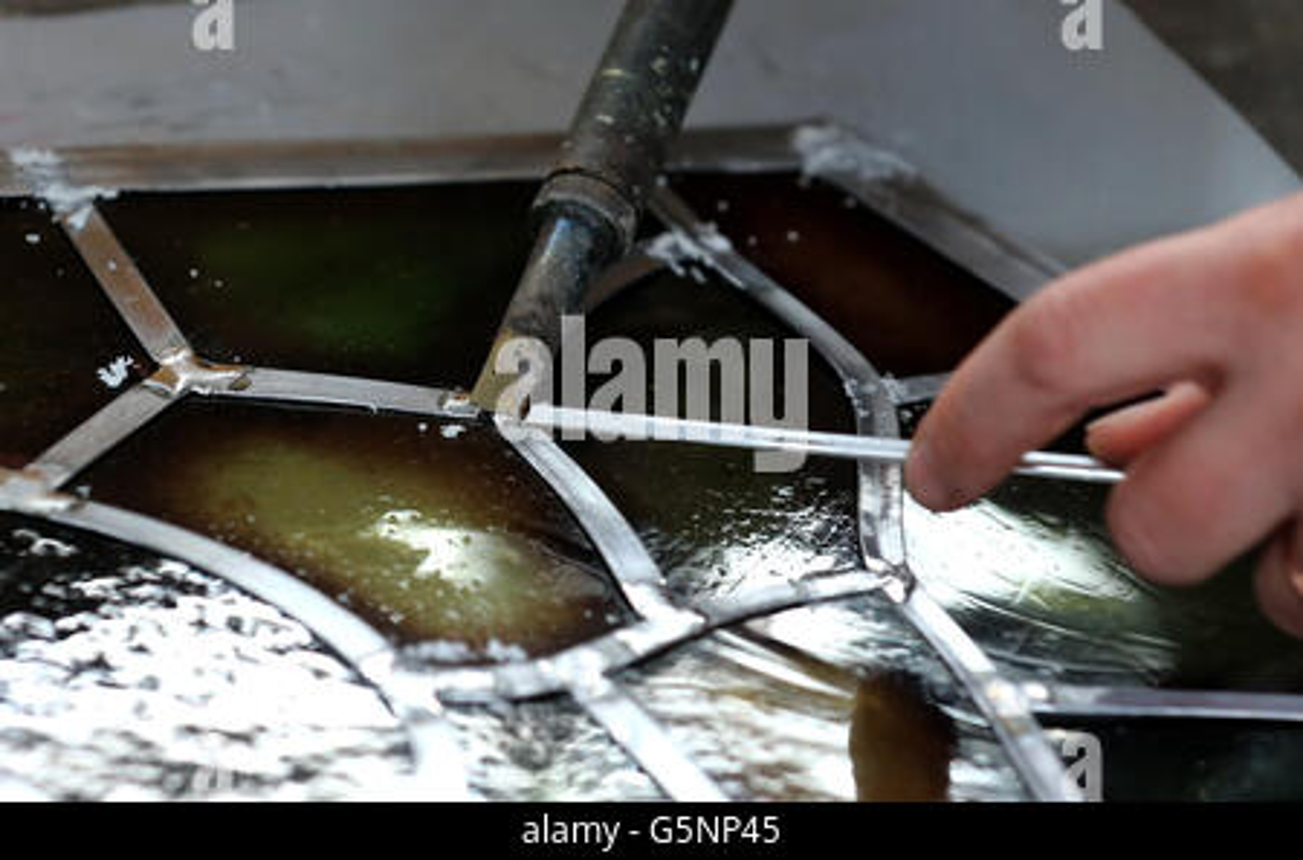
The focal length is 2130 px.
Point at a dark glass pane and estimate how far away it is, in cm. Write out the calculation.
Position in the image: (337, 273)
Edge pixels: (137, 262), (513, 285)
Apparent span = √((513 − 137)² + (285 − 262)²) = 377 px
Actual span ≈ 9.3 cm
Distance = focal length × actual span ÷ apparent span = 2130 × 9.3 ÷ 377 = 52.5 cm
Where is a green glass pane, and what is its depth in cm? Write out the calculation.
Position in the image: (374, 516)
Edge pixels: (131, 441), (612, 597)
Apparent span = √((612 − 131)² + (597 − 441)²) = 506 px
Actual span ≈ 10.6 cm
Distance = focal length × actual span ÷ apparent span = 2130 × 10.6 ÷ 506 = 44.6 cm
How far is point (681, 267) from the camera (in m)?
0.550
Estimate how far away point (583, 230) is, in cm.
50.3
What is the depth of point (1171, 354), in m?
0.366
